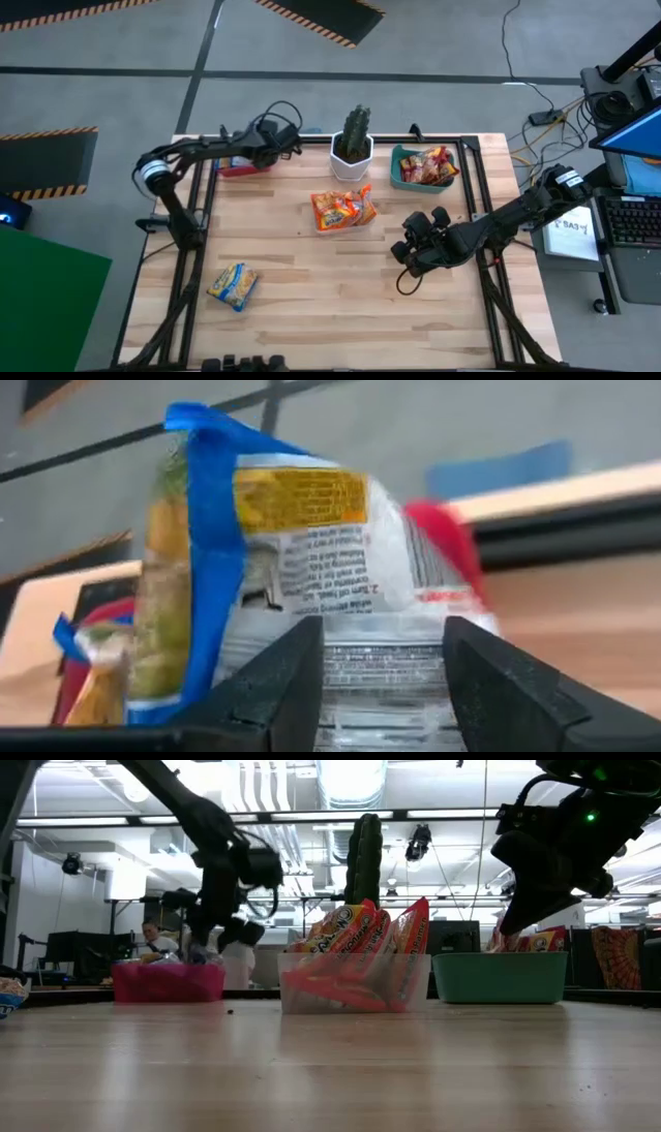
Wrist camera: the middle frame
Straight-line distance, the crinkly yellow-and-blue plastic noodle packet at (245, 568) to the spot at (101, 540): 183.3 cm.
In this image, the depth of the crinkly yellow-and-blue plastic noodle packet at (245, 568) is roughly 11.2 cm.
Between the spot at (370, 420) and the spot at (401, 546), the nearer to the camera turns out to be the spot at (401, 546).
Straight-line distance, the spot at (280, 518) to the spot at (605, 418): 120.8 cm.
Along the optical axis, the spot at (101, 540) is offset behind the spot at (525, 526) by 154.0 cm.
Comparing the spot at (240, 414) with the spot at (605, 418), the nearer to the camera is the spot at (605, 418).
Relative to the camera, the spot at (280, 518) sits at a depth of 11.0 cm.
As the crow flies, the spot at (240, 414) to the spot at (401, 546) is 168.4 cm.
